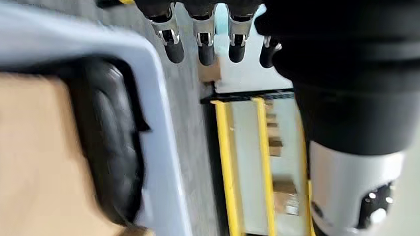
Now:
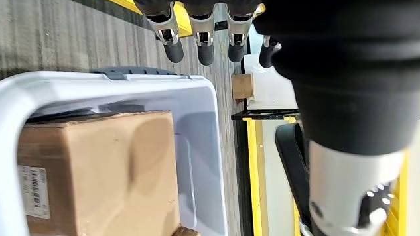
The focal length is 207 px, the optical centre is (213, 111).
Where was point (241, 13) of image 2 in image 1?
on the gripper
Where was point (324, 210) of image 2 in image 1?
on the gripper
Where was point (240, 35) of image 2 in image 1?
on the gripper
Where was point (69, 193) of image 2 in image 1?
out of view
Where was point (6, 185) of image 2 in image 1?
out of view
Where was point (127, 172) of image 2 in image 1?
out of view
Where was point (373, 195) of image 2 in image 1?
on the gripper
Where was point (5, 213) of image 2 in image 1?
out of view
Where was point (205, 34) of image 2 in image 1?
on the gripper
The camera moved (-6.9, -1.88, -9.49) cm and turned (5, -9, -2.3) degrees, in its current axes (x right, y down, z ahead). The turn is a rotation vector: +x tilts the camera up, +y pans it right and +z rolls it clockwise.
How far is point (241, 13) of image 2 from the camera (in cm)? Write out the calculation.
Match in image 1: it moves with the camera, so can't triangulate
Depth ≈ 13.9 cm
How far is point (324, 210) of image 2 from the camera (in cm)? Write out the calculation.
Match in image 1: it moves with the camera, so can't triangulate
Depth ≈ 7.9 cm
